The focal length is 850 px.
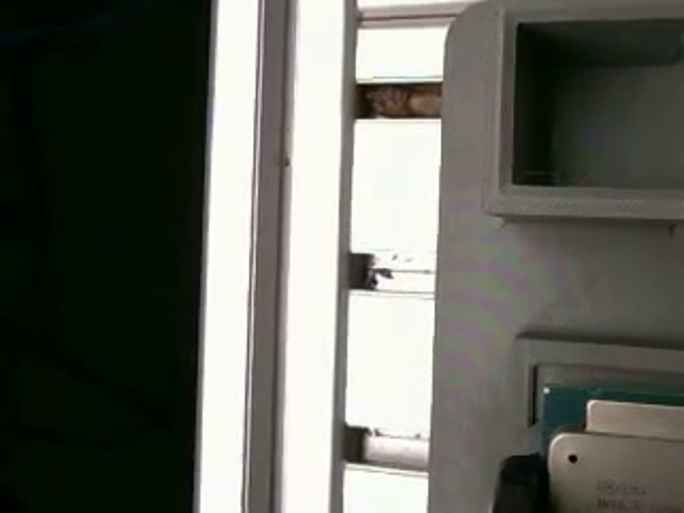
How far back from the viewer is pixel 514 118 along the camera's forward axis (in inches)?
5.67

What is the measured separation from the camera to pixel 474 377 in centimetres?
16.9

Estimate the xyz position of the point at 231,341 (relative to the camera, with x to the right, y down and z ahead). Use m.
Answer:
(-0.023, 0.018, 0.180)

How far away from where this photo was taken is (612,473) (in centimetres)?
14.2

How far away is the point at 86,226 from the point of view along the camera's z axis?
1193mm

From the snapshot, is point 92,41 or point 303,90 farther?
point 92,41

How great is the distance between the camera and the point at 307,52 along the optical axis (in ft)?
0.594

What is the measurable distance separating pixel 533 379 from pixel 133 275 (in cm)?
105.2

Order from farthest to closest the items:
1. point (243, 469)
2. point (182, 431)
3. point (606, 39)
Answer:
point (182, 431) > point (243, 469) > point (606, 39)

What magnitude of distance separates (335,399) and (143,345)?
1.019 metres

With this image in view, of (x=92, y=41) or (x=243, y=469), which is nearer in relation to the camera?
(x=243, y=469)

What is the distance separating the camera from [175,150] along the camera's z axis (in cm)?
113.6

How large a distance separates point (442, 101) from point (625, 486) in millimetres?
81

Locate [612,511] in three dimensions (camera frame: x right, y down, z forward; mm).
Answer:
(44, 41, 140)

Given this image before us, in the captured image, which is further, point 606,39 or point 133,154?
point 133,154

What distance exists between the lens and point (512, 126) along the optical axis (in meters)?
0.143

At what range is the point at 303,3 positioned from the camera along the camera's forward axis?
7.13 inches

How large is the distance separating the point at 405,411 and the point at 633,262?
55 mm

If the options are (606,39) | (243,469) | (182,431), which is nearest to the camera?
(606,39)

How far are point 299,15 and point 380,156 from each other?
3.6 cm

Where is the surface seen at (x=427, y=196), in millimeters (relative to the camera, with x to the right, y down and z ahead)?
(18, -12, 175)

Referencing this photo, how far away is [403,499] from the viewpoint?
177 mm

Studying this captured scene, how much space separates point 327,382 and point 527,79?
7.4 cm
